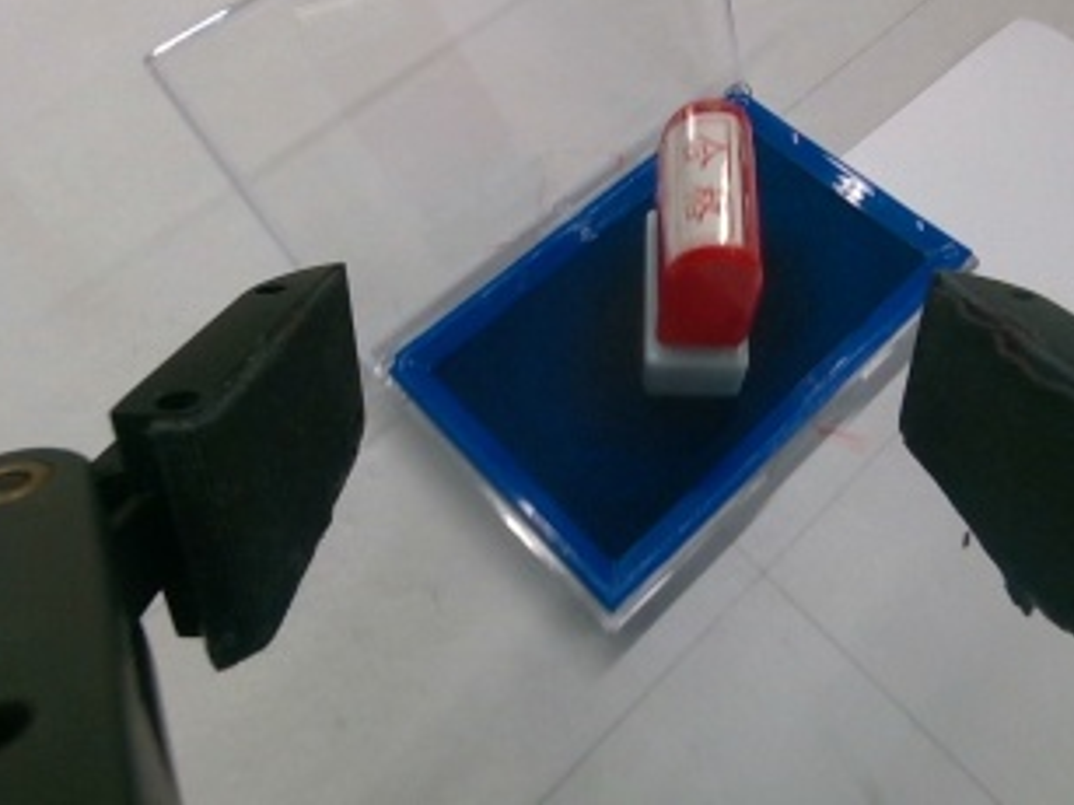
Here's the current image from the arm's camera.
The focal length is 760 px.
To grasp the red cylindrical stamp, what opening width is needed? Something like 19 mm.
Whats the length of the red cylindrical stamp My estimate is 50 mm.
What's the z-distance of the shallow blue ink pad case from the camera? 234 mm or so.
